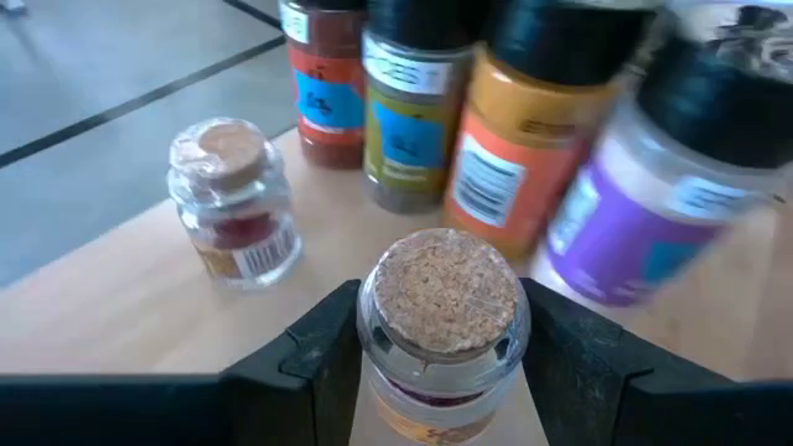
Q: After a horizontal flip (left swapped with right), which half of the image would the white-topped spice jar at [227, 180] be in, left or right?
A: Right
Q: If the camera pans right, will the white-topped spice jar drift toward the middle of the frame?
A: No
